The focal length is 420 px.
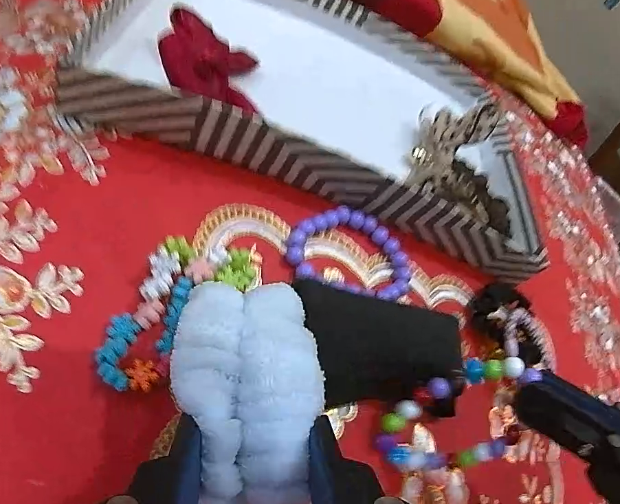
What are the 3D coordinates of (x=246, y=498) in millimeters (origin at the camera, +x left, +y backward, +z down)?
(17, -104, 69)

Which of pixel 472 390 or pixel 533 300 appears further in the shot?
pixel 533 300

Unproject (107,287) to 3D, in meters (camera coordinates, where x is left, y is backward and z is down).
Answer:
(0.085, -0.165, 0.013)

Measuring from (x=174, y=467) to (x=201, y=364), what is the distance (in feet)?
0.116

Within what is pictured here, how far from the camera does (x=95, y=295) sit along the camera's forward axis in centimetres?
16.0

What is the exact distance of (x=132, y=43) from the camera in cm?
24.5

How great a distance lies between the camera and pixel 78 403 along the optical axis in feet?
0.447

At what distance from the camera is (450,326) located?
8.48 inches

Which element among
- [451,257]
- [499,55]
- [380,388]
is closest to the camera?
[380,388]

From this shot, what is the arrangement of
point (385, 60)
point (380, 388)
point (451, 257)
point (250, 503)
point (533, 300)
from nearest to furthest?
point (250, 503)
point (380, 388)
point (451, 257)
point (533, 300)
point (385, 60)

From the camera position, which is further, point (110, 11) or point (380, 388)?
point (110, 11)

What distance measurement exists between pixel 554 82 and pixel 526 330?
53.6cm

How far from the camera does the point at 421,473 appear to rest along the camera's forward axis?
18.9 cm

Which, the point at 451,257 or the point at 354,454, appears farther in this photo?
the point at 451,257

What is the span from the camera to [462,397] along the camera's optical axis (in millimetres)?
226

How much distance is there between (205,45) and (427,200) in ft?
0.536

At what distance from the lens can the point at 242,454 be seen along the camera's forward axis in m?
0.104

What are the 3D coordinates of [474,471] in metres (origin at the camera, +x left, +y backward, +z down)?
(-0.099, -0.206, 0.119)

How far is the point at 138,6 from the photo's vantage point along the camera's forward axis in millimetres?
258

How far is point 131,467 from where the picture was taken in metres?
0.134

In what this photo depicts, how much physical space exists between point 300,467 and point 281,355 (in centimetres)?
3.2

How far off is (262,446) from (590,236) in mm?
526
